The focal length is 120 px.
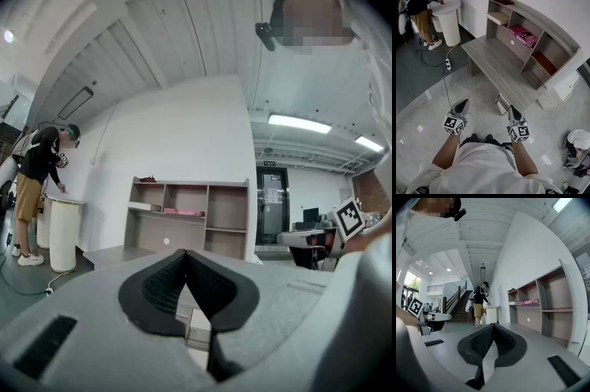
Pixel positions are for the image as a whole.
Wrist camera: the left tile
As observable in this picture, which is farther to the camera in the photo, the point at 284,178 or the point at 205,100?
the point at 284,178

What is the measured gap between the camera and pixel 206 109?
1.05 meters

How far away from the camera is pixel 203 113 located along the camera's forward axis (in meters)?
1.05

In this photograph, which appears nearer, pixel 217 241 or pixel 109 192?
pixel 217 241

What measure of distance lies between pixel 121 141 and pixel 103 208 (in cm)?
86.0

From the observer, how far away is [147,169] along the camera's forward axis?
1042mm

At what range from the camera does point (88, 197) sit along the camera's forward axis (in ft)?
3.78

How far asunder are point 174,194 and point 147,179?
0.25 metres

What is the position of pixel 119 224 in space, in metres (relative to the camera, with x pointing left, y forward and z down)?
(0.757, 0.996, 0.293)

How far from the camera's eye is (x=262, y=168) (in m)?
3.34

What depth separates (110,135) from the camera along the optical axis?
1270 mm

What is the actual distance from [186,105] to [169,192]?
1044 millimetres

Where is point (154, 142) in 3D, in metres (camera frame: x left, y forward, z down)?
(0.418, 1.084, -0.555)

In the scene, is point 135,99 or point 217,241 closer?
point 217,241

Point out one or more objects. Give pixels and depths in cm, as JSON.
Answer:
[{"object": "thin pink strip", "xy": [178, 212], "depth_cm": 73.2}]

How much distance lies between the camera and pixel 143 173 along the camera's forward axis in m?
1.04

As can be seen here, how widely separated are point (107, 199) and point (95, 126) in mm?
1563

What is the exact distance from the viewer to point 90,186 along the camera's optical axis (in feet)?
3.86
